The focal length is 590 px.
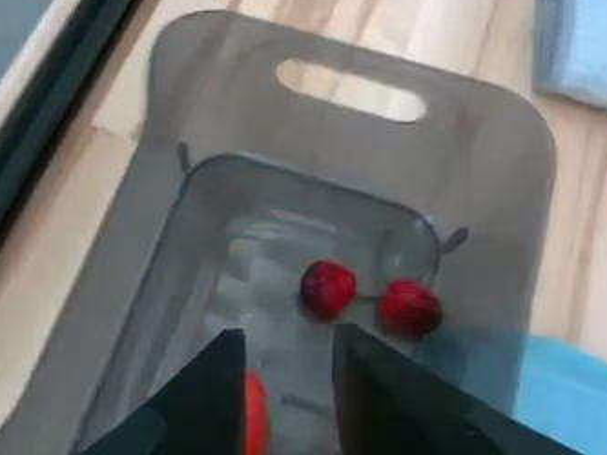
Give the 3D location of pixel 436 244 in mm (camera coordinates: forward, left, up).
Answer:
(268, -57, -8)

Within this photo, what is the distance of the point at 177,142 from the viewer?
0.254 m

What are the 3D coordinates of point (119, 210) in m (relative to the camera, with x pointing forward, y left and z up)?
(0.249, 0.080, 0.008)

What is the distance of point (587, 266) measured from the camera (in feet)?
0.905

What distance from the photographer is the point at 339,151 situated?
0.257 meters

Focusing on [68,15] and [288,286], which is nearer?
[288,286]

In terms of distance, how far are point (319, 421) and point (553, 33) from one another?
22.4cm

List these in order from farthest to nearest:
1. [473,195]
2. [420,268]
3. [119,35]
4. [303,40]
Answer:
1. [119,35]
2. [420,268]
3. [473,195]
4. [303,40]

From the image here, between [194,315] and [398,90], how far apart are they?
4.70 inches

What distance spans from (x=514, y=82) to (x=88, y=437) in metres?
0.260

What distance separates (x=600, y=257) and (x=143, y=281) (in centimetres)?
20.2

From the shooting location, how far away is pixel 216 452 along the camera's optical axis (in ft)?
0.207

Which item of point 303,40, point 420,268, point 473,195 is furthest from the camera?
point 420,268

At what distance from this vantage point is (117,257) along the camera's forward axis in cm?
24.6

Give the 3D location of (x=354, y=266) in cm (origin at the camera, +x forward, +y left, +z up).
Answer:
(26.0, -2.1, -1.7)

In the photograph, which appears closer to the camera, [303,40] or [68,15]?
[303,40]

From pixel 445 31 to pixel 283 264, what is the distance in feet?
0.513

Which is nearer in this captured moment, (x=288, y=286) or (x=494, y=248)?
(x=494, y=248)

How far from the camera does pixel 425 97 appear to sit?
21.4 centimetres

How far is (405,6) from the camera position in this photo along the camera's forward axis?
324 mm

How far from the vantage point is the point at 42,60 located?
0.874 feet

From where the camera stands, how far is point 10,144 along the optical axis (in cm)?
24.8

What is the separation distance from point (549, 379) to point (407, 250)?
7.5 cm
